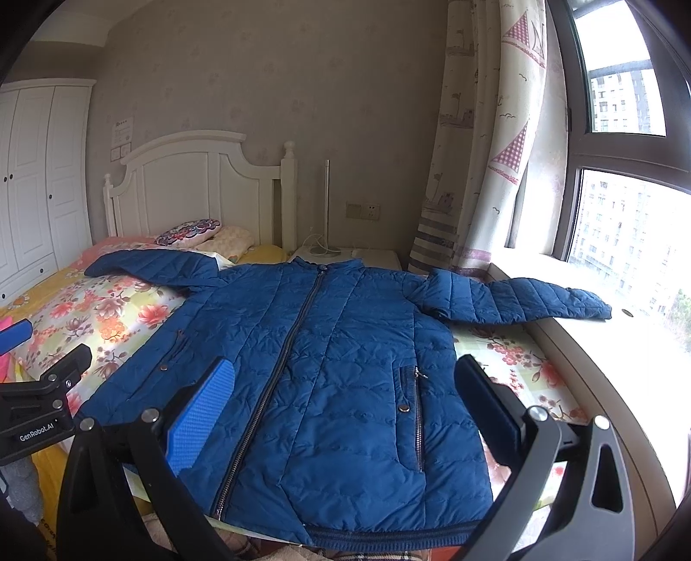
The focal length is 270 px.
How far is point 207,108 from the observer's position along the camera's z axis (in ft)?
3.554

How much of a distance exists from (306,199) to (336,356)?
1.069 meters

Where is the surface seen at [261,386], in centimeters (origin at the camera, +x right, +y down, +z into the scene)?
(-10.2, 12.5, 29.8)

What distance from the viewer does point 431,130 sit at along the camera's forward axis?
3.577 ft

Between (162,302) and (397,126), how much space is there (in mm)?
1200

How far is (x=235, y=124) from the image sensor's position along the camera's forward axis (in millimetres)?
1125

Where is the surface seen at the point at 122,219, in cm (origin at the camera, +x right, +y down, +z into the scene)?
(-154.3, -44.7, 132.2)

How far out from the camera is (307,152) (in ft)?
3.869

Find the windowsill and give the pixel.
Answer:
[605,345]

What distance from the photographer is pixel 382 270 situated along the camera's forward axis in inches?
25.68

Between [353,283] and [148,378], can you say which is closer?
[148,378]

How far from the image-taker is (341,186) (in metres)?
1.242

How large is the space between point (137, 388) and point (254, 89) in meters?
1.405

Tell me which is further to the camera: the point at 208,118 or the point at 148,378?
the point at 208,118

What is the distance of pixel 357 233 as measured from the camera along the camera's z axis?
1.334 meters

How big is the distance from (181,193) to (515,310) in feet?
5.266

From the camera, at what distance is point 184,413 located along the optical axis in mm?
67

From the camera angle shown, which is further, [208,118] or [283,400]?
[208,118]
